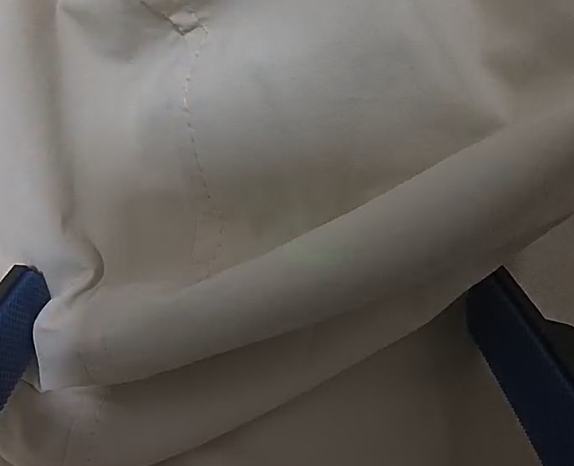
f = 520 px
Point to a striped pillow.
not in the image
what depth is the spot at 444,331 at
(in centimeters) Roughly is fine. Write numbers in words.
eleven centimetres
For this image, determine the depth of the spot at 176,57. (in centimeters) Roughly is fine. Write numbers in words.
nine centimetres
What's the distance from my viewpoint to the large cream garment at 261,55? (in centimeters) Roughly is fine. Write numbers in words.
eight centimetres
